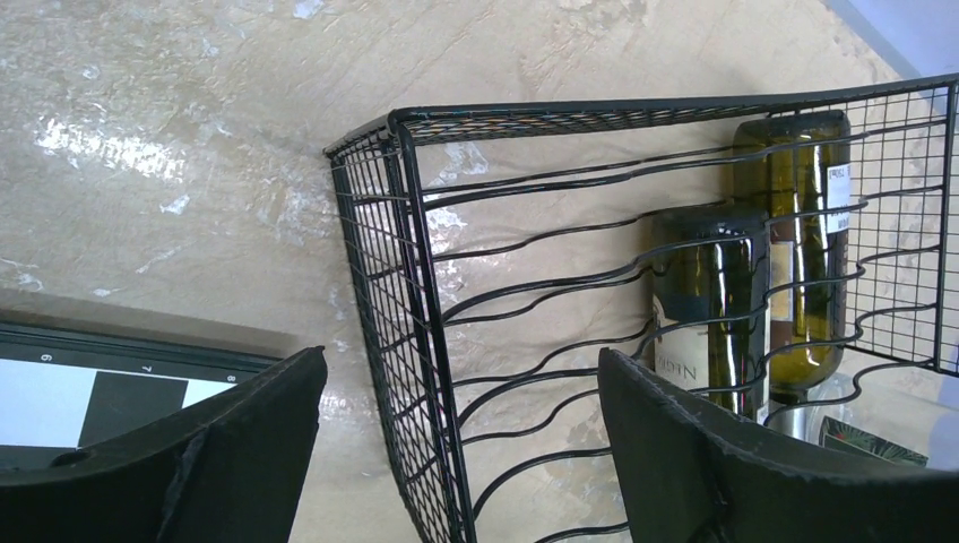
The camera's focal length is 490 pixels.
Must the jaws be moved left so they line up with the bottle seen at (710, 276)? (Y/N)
N
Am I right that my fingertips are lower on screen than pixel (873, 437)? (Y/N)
N.
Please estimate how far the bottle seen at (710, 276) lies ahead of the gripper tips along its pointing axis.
11.9 cm more.
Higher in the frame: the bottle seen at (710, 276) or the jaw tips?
The bottle seen at (710, 276) is higher in the frame.
